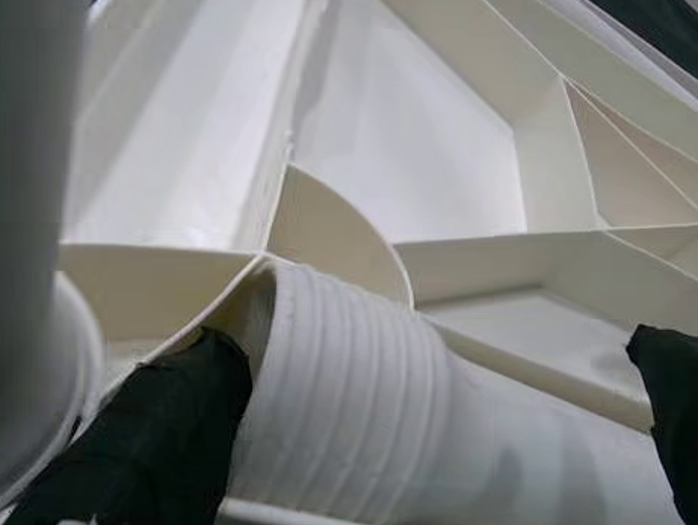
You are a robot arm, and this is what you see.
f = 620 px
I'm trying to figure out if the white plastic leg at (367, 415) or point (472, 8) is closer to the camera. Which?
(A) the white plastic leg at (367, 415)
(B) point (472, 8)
A
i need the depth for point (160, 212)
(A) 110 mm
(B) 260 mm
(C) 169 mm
C
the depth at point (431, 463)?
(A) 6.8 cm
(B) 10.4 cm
B
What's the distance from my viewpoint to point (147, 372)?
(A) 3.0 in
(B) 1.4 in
A
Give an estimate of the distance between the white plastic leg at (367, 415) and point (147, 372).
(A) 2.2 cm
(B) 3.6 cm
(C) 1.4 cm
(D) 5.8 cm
B
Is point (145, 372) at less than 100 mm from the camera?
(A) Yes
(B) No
A
